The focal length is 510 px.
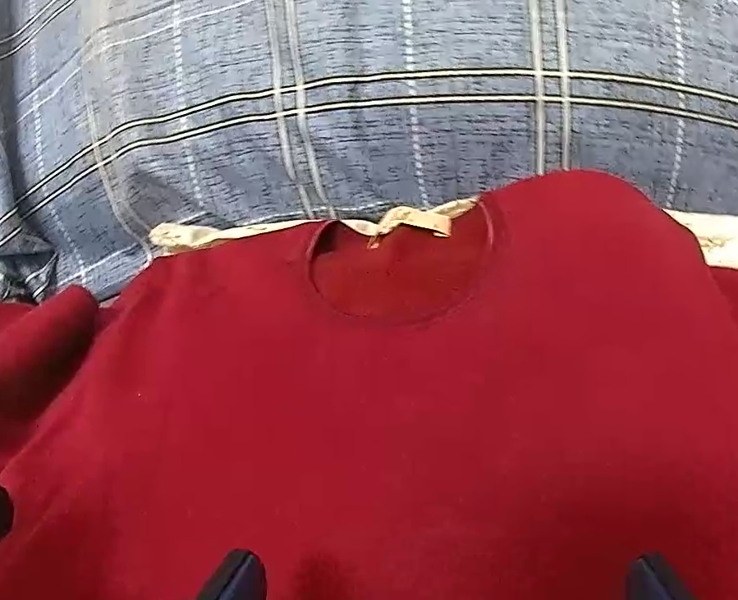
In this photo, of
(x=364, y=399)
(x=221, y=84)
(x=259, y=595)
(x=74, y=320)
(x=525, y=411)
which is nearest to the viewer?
(x=259, y=595)

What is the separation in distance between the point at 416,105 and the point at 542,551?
243 millimetres

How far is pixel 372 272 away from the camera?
250mm

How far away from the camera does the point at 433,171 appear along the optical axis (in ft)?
0.97

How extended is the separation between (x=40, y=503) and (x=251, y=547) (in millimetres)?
111

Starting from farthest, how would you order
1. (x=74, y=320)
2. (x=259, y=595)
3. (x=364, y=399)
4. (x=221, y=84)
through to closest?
(x=221, y=84) > (x=74, y=320) > (x=364, y=399) > (x=259, y=595)

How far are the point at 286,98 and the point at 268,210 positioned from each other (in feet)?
0.25

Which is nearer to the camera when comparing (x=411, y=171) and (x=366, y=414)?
(x=366, y=414)

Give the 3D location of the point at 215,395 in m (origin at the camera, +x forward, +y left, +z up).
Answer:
(0.200, 0.064, -0.037)

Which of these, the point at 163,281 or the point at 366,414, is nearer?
the point at 366,414

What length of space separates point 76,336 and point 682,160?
0.36 meters

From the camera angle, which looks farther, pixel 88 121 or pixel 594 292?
pixel 88 121

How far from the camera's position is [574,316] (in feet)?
0.61

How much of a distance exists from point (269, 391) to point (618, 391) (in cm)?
13.0

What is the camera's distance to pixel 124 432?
19.4 cm

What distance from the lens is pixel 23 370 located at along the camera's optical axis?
0.729ft

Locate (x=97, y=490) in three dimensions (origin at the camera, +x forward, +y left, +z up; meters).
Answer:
(0.172, 0.113, -0.069)

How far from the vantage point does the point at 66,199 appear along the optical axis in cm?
34.7

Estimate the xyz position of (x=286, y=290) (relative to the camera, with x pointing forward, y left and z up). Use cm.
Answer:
(24.8, 4.1, 0.6)

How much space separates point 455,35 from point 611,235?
0.15m

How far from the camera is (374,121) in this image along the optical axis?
11.30 inches

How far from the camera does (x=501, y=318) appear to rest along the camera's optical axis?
199 millimetres

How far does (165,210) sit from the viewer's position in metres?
0.34
